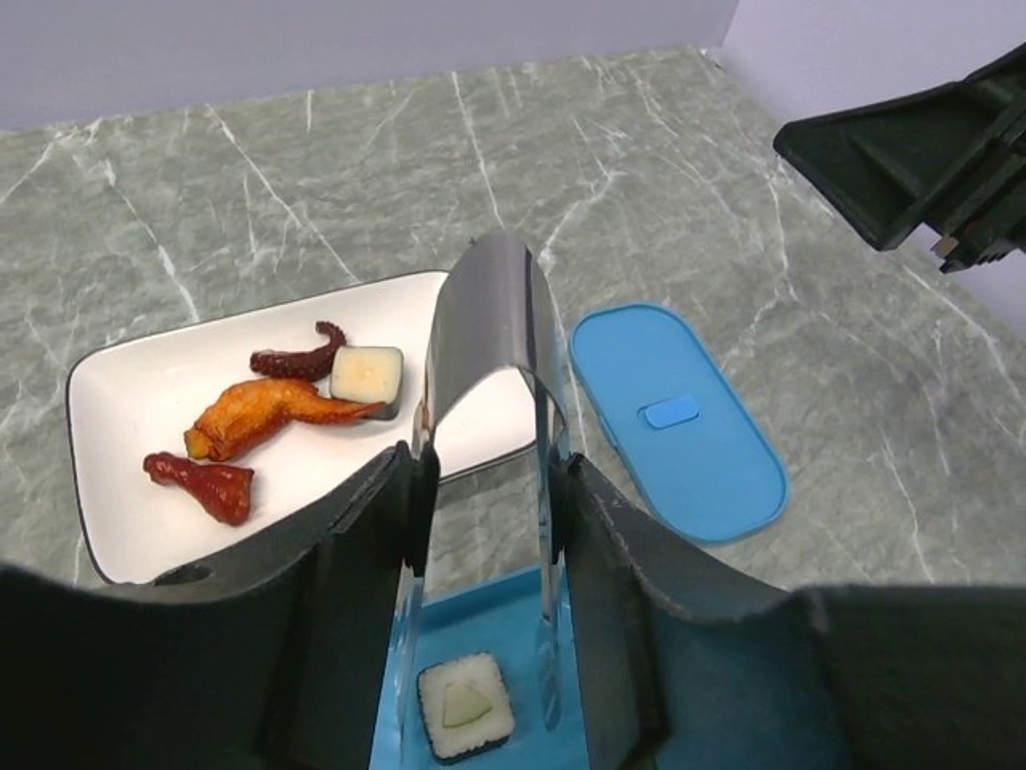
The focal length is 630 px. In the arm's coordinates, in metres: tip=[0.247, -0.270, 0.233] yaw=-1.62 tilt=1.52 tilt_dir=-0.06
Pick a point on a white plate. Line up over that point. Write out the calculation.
White plate: at (140, 392)
Going straight down, the gripper lands at: (422, 668)
Error right in the image ~ -0.181 m
Error up in the image ~ 0.140 m
Image right, in the arm's axes = (cos(yaw), sin(yaw)) = (cos(-1.62), sin(-1.62)) = (-0.049, -0.999)
Image up, in the arm's axes = (-sin(yaw), cos(yaw)) = (0.999, -0.049)
Move = error right * image right + error up * image up = -0.181 * (-0.049, -0.999) + 0.140 * (0.999, -0.049) = (0.149, 0.174) m
Target = tip + move = (0.247, -0.270) + (0.149, 0.174) = (0.396, -0.096) m
Distance to move = sqrt(0.149**2 + 0.174**2) = 0.229 m
Lined up before the move (within 0.02 m)? 0.229 >= 0.02, so no
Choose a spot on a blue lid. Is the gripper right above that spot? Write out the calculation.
Blue lid: at (707, 472)
Going straight down, the gripper lands at: (422, 668)
Error right in the image ~ 0.175 m
Error up in the image ~ 0.130 m
Image right, in the arm's axes = (cos(yaw), sin(yaw)) = (cos(-1.62), sin(-1.62)) = (-0.049, -0.999)
Image up, in the arm's axes = (-sin(yaw), cos(yaw)) = (0.999, -0.049)
Move = error right * image right + error up * image up = 0.175 * (-0.049, -0.999) + 0.130 * (0.999, -0.049) = (0.121, -0.181) m
Target = tip + move = (0.247, -0.270) + (0.121, -0.181) = (0.368, -0.451) m
Distance to move = sqrt(0.121**2 + (-0.181)**2) = 0.218 m
Lined up (within 0.02 m)? 0.218 >= 0.02, so no
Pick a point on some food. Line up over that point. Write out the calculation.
Food: at (222, 488)
Going straight down, the gripper lands at: (422, 668)
Error right in the image ~ -0.115 m
Error up in the image ~ 0.077 m
Image right, in the arm's axes = (cos(yaw), sin(yaw)) = (cos(-1.62), sin(-1.62)) = (-0.049, -0.999)
Image up, in the arm's axes = (-sin(yaw), cos(yaw)) = (0.999, -0.049)
Move = error right * image right + error up * image up = -0.115 * (-0.049, -0.999) + 0.077 * (0.999, -0.049) = (0.083, 0.111) m
Target = tip + move = (0.247, -0.270) + (0.083, 0.111) = (0.330, -0.159) m
Distance to move = sqrt(0.083**2 + 0.111**2) = 0.139 m
Lined up before the move (within 0.02 m)? 0.139 >= 0.02, so no
